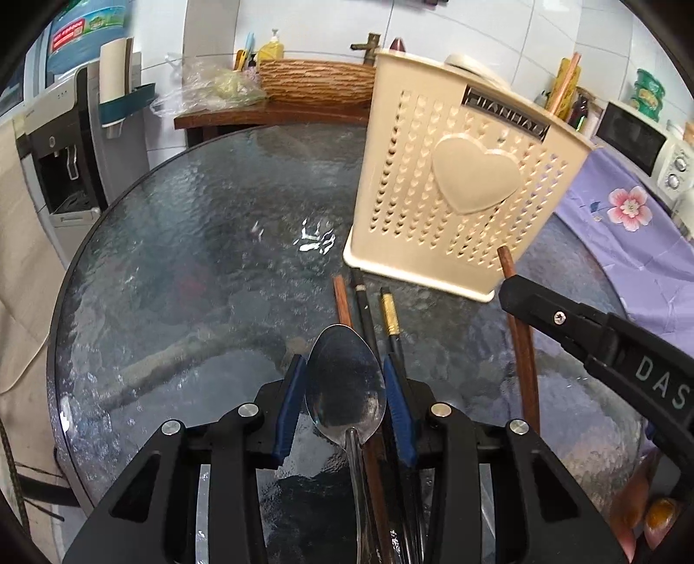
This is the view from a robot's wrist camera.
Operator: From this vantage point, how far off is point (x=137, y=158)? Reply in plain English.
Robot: That's 56.8 centimetres.
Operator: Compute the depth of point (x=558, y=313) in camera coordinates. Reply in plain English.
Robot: 8.2 centimetres or so.
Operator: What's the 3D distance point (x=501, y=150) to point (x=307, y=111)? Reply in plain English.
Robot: Looks like 60.8 centimetres.
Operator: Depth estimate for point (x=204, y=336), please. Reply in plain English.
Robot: It's roughly 15.0 centimetres from the lens.
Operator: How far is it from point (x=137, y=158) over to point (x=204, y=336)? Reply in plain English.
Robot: Close to 84.3 centimetres.
